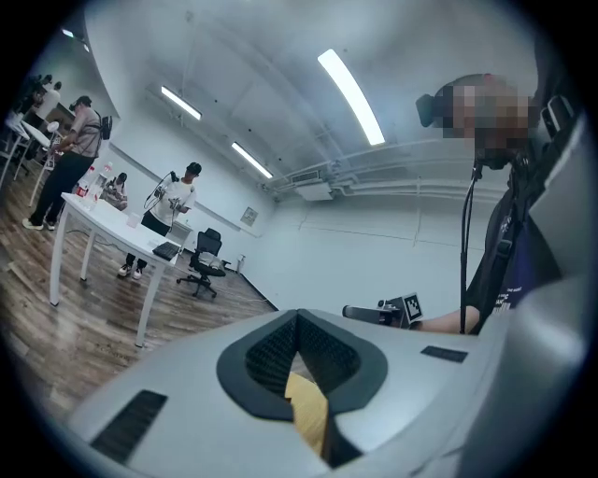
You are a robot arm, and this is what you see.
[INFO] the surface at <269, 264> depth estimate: 406.6 cm.
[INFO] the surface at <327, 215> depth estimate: 355.8 cm.
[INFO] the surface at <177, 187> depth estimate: 151.2 cm.
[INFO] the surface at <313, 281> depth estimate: 288.6 cm.
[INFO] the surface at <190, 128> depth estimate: 303.0 cm.
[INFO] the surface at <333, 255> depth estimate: 290.0 cm.
